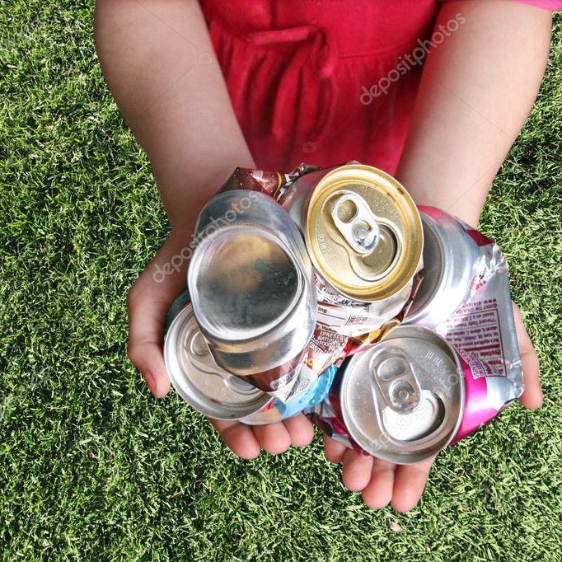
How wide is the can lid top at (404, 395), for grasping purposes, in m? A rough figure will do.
0.05m.
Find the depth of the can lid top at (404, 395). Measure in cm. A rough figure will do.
34cm.
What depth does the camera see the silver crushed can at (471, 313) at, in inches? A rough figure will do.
13in.
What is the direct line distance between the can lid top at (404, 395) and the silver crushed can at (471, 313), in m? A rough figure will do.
0.04m.
